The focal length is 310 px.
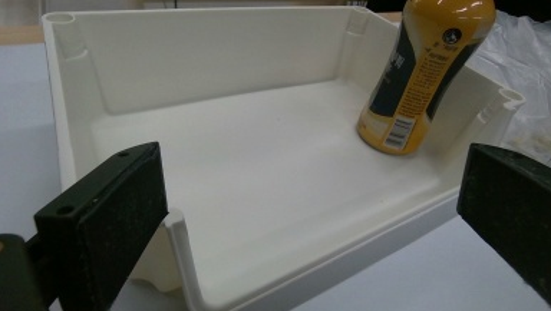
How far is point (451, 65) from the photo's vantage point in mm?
224

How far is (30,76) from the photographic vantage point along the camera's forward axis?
304 millimetres

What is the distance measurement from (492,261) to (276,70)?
247mm

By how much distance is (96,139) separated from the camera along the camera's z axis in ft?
0.778

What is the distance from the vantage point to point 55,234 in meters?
0.058

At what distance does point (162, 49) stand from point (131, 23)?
0.030 meters

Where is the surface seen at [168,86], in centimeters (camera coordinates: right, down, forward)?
(-9.5, -6.1, 27.7)

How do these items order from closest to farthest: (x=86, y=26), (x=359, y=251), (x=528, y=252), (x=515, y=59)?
(x=528, y=252)
(x=359, y=251)
(x=86, y=26)
(x=515, y=59)

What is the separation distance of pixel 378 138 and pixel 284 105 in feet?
0.320

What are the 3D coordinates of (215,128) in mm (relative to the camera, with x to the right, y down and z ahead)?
(-52, -24, 273)

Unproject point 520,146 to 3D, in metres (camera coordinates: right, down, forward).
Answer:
(0.231, -0.008, 0.288)

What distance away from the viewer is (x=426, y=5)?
0.207m

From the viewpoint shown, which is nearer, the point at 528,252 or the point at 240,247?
the point at 528,252

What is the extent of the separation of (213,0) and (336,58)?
4.482ft

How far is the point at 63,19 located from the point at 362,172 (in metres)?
0.247

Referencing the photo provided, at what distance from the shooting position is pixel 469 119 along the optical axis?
259 mm

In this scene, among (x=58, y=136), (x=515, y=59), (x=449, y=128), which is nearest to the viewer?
(x=58, y=136)

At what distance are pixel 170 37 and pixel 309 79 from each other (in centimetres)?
15.8

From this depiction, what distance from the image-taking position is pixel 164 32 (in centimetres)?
25.1

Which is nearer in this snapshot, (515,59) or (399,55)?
(399,55)

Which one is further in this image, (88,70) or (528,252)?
(88,70)

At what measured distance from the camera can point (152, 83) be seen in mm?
269

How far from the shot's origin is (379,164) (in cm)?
26.9
